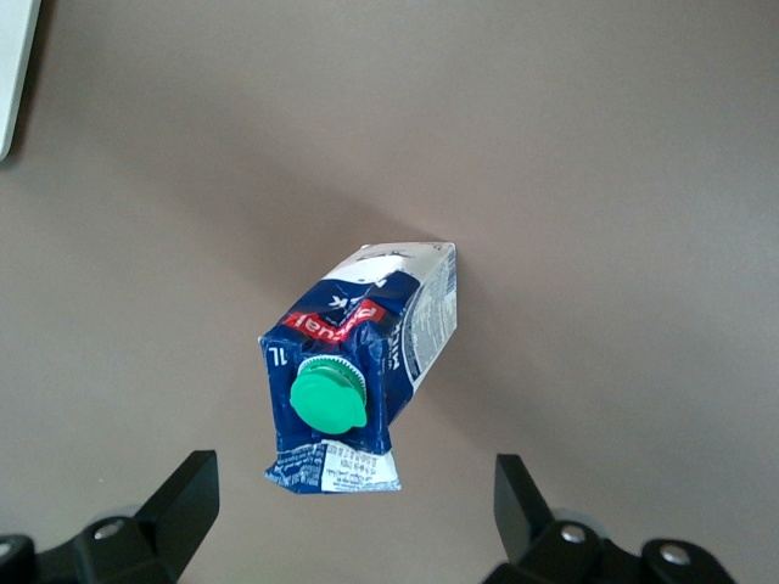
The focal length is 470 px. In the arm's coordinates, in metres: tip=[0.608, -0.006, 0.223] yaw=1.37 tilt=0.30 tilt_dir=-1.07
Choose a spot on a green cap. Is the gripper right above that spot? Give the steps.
Green cap: pixel (329, 388)
Where the gripper would land: (383, 416)
Error right in the picture ≈ -0.020 m
Error up in the picture ≈ 0.014 m
Picture right, in the arm's axes = (cos(yaw), sin(yaw)) = (cos(1.37), sin(1.37)) = (0.199, 0.980)
Picture up, in the arm's axes = (-sin(yaw), cos(yaw)) = (-0.980, 0.199)
Move = error right × picture right + error up × picture up = -0.020 × (0.199, 0.980) + 0.014 × (-0.980, 0.199) = (-0.018, -0.017) m
Target = tip + move = (0.608, -0.006) + (-0.018, -0.017) = (0.590, -0.023) m
Distance to move = √((-0.018)² + (-0.017)²) = 0.025 m
Lined up (within 0.02 m)? 0.025 ≥ 0.02, so no
